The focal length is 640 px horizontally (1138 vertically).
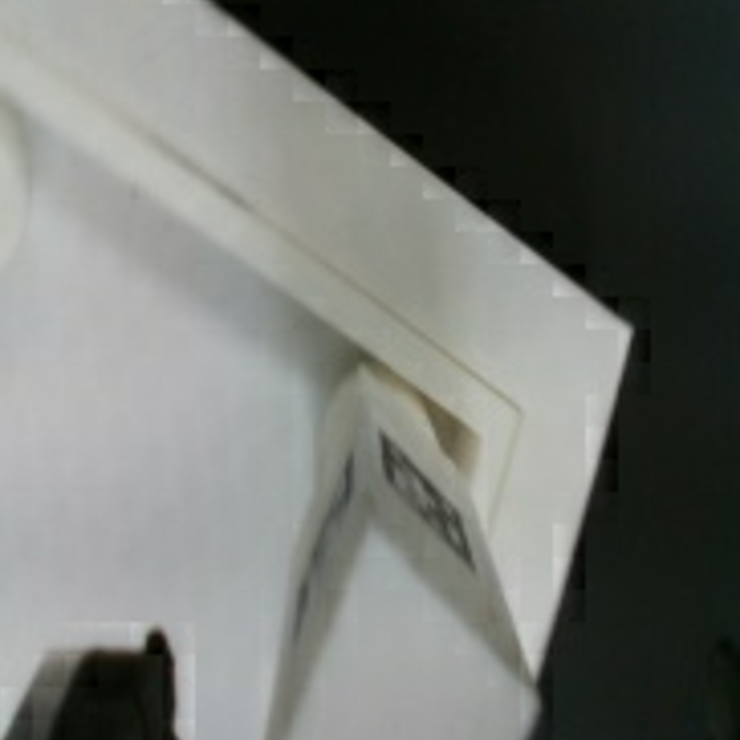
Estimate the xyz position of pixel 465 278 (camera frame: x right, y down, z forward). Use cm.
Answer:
(2.2, -1.2, 14.5)

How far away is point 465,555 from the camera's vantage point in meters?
0.111

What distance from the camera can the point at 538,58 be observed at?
16.7cm

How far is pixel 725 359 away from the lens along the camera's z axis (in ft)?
0.588

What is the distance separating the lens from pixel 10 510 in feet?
0.567

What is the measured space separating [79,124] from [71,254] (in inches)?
1.33

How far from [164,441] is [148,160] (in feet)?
0.162

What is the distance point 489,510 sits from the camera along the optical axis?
152 millimetres

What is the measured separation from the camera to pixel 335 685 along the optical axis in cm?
9.2

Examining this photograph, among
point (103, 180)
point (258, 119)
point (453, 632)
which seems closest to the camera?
point (453, 632)

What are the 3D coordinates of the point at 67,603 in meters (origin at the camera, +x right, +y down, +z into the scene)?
(-0.081, 0.035, 0.176)

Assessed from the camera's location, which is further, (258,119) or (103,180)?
(103,180)

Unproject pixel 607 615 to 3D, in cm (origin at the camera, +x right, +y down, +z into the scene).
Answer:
(7.0, 4.1, 18.7)

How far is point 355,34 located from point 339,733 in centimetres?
10.6

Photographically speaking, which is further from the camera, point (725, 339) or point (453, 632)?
point (725, 339)

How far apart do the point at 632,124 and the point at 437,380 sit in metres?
0.071

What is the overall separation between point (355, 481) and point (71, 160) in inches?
3.90

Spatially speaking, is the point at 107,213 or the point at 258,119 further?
the point at 107,213

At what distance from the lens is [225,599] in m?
0.178

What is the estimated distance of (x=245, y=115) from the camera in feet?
0.456

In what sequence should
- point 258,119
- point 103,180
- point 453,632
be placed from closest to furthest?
point 453,632 < point 258,119 < point 103,180

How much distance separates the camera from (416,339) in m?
0.146

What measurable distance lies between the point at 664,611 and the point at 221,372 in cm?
13.3
